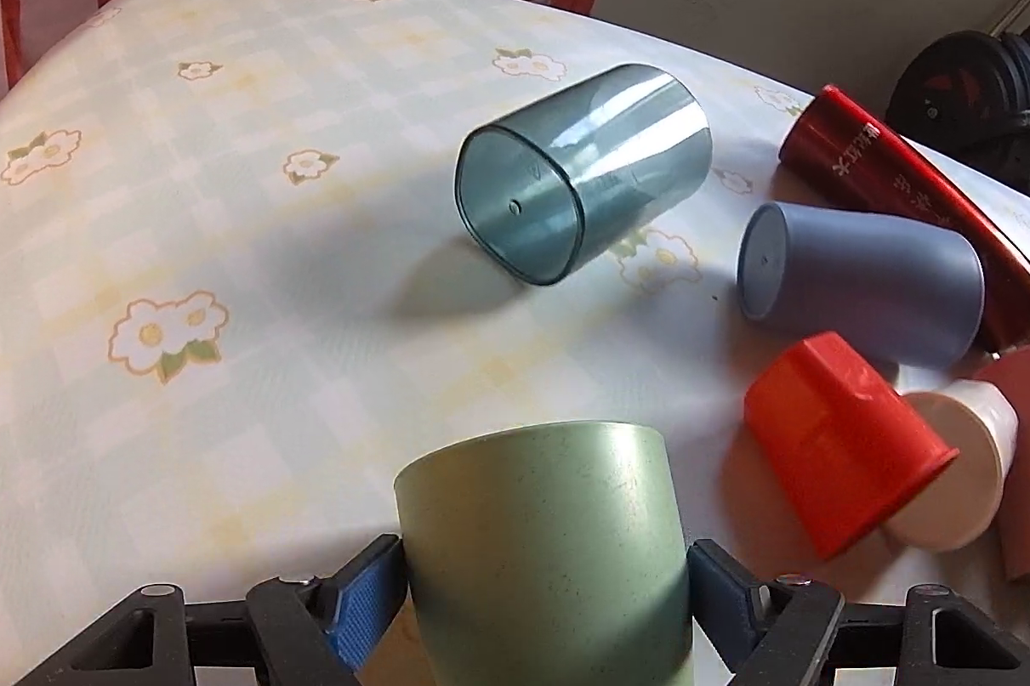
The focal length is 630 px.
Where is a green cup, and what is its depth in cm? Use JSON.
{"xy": [543, 539], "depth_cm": 11.2}
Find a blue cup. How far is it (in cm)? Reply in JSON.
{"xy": [581, 167], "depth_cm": 19.9}
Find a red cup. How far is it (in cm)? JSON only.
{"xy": [850, 451], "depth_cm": 18.3}
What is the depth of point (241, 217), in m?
0.22
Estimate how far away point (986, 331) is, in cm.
30.0
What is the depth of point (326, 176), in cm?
24.3
